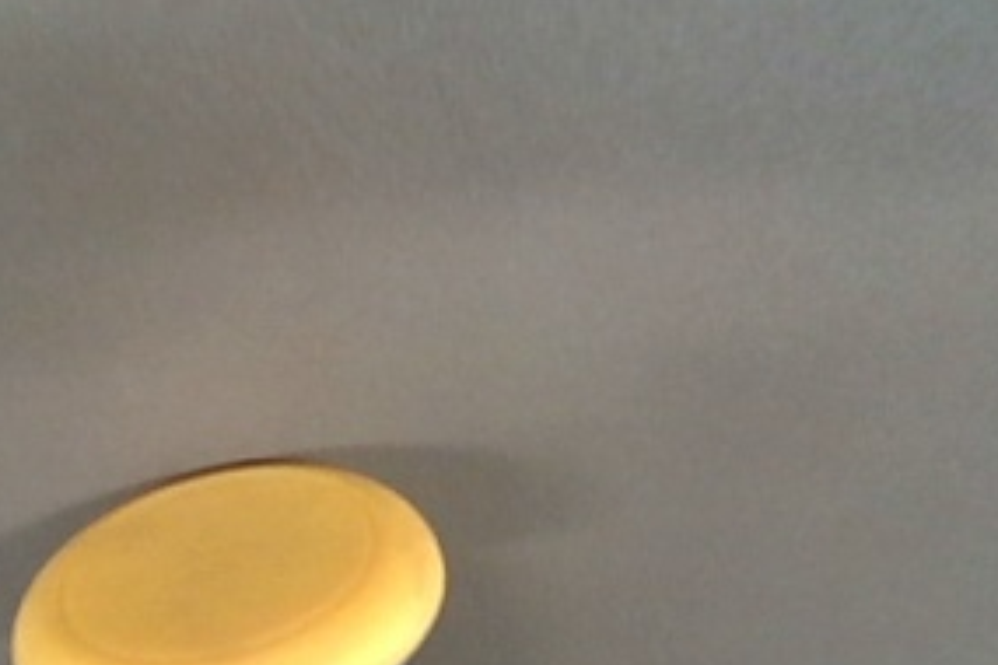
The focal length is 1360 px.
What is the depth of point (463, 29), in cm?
12.3
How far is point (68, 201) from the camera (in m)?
0.122
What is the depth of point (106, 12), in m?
0.116
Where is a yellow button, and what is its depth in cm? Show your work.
Pixel: (225, 614)
Edge pixels: (19, 610), (435, 610)
Size in pixels = 435 − 19 = 416 px
True size ≈ 3.7 cm
Depth = focal length × true size / size in pixels = 1360 × 3.7 / 416 = 12.1 cm
